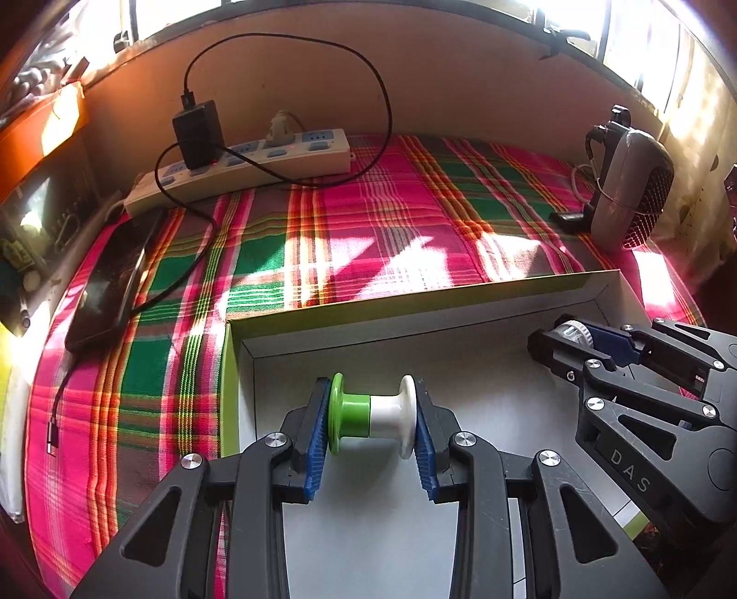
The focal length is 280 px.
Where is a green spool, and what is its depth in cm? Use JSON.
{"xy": [349, 413], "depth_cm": 9.9}
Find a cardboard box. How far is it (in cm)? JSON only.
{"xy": [382, 541], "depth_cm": 9.0}
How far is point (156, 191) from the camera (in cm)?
21.1
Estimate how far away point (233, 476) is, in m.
0.065
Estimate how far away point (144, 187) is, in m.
0.222
